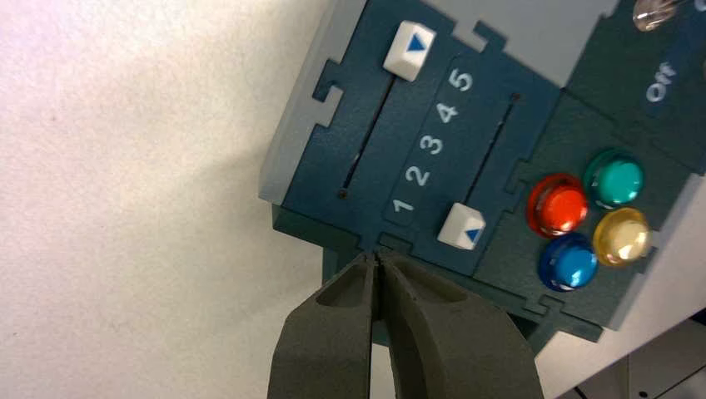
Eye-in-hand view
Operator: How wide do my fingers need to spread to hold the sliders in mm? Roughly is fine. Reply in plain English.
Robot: The real-world width of the sliders is close to 19 millimetres.
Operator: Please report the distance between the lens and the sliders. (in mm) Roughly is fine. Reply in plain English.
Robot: From the look of it, the sliders are 165 millimetres from the camera.
